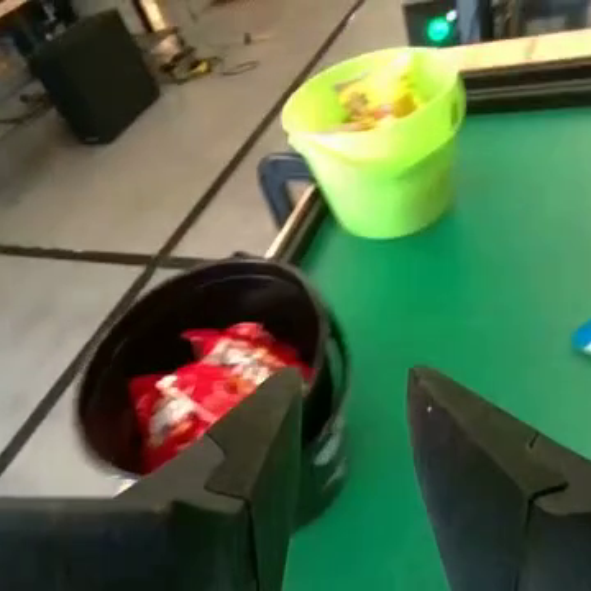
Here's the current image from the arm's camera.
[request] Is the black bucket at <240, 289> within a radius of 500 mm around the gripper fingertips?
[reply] yes
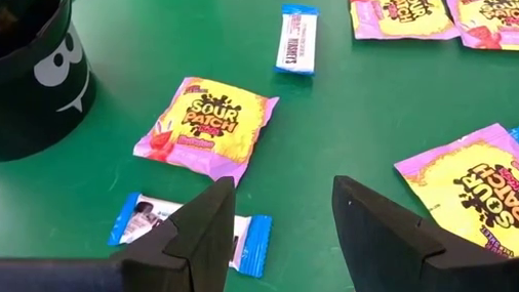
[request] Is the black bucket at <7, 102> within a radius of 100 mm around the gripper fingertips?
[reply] no
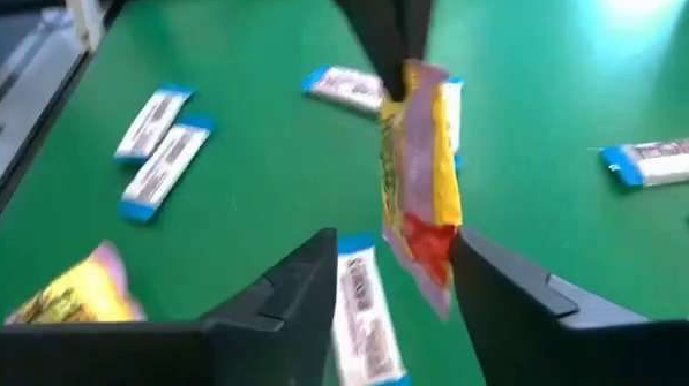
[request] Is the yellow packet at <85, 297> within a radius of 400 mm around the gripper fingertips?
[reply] yes
